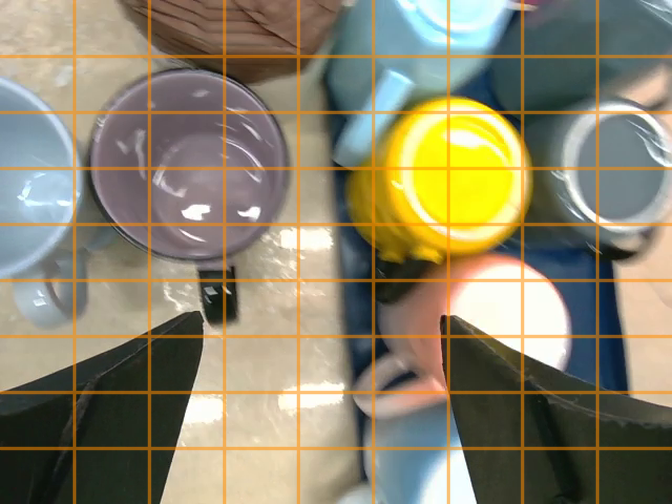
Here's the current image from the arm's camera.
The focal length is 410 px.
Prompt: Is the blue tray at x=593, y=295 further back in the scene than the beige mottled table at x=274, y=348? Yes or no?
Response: Yes.

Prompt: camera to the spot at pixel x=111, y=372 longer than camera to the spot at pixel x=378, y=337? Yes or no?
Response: No.

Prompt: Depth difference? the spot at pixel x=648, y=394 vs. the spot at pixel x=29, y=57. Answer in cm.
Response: 8.4 centimeters.

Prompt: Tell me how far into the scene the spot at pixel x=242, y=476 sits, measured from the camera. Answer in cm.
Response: 27.2 centimeters.

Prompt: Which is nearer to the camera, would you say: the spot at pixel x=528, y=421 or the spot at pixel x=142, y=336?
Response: The spot at pixel x=528, y=421.

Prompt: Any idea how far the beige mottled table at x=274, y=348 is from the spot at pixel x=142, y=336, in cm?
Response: 16.6 centimeters.

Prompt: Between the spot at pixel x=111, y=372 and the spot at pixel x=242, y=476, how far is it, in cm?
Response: 22.0 centimeters.

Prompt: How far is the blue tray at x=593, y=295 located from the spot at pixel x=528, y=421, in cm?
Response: 29.2 centimeters.

